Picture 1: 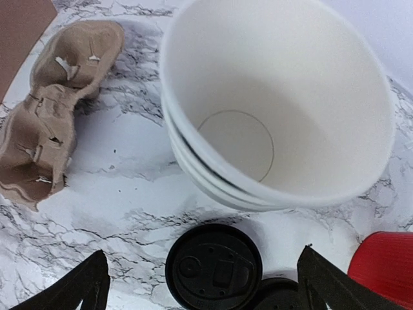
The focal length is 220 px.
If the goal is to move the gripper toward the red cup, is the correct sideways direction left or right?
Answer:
Right
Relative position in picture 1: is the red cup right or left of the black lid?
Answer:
Right
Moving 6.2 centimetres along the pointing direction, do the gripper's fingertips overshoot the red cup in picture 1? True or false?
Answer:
True
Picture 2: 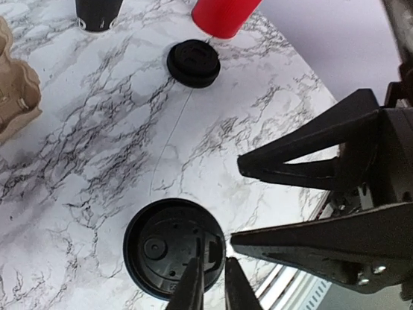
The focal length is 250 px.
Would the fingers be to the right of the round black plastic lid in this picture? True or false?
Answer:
True
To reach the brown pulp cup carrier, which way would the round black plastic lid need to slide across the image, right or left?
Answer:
Left
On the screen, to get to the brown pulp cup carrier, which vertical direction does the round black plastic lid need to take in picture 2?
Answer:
Up
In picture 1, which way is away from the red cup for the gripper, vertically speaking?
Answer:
Up
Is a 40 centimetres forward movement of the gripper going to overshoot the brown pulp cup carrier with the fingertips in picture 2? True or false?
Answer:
True
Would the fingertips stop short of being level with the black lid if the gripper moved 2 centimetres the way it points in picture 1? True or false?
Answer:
True
